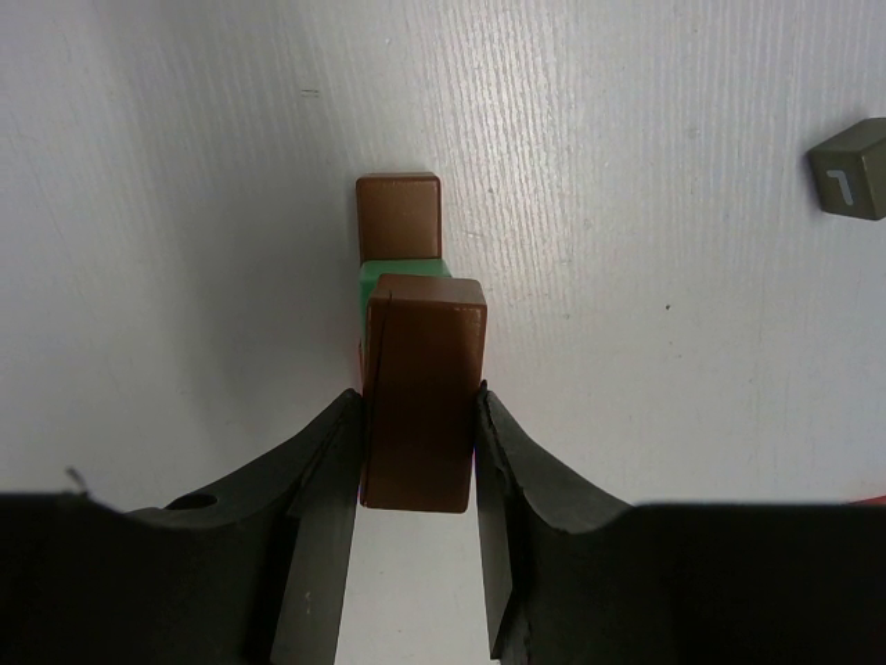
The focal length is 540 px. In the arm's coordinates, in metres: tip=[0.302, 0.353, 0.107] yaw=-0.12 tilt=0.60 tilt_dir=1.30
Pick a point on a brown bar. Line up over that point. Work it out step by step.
Brown bar: at (422, 395)
Going straight down, the gripper lands at: (420, 401)
Offset right in the picture ≈ 0.000 m
Offset up in the picture ≈ 0.006 m
Picture right, in the arm's axes = (cos(yaw), sin(yaw)) = (cos(-0.12), sin(-0.12)) = (0.993, -0.120)
Picture up, in the arm's axes = (-sin(yaw), cos(yaw)) = (0.120, 0.993)
Move = offset right · picture right + offset up · picture up = 0.000 · (0.993, -0.120) + 0.006 · (0.120, 0.993) = (0.001, 0.006) m
New position = tip + move = (0.302, 0.353) + (0.001, 0.006) = (0.303, 0.359) m
Length of the move = √(0.001² + 0.006²) = 0.006 m
Already lined up (within 0.02 m)? 0.006 < 0.02, so yes
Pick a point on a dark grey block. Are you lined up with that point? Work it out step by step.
Dark grey block: at (847, 169)
Going straight down, the gripper lands at: (420, 401)
Offset right in the picture ≈ 0.170 m
Offset up in the picture ≈ 0.063 m
Picture right, in the arm's axes = (cos(yaw), sin(yaw)) = (cos(-0.12), sin(-0.12)) = (0.993, -0.120)
Picture up, in the arm's axes = (-sin(yaw), cos(yaw)) = (0.120, 0.993)
Move = offset right · picture right + offset up · picture up = 0.170 · (0.993, -0.120) + 0.063 · (0.120, 0.993) = (0.176, 0.042) m
New position = tip + move = (0.302, 0.353) + (0.176, 0.042) = (0.478, 0.395) m
Length of the move = √(0.176² + 0.042²) = 0.181 m
Lined up (within 0.02 m)? 0.181 ≥ 0.02, so no
